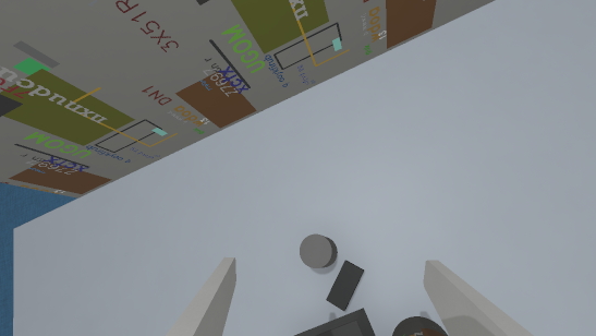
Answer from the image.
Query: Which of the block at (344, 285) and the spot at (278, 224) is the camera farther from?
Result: the spot at (278, 224)
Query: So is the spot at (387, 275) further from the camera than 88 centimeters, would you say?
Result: nope
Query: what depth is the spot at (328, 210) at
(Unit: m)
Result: about 0.434 meters
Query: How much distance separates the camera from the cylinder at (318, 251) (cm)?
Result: about 38.0 centimeters
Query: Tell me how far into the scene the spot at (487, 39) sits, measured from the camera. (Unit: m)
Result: about 0.438 meters
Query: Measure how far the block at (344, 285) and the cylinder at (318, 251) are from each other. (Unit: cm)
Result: about 5.5 centimeters
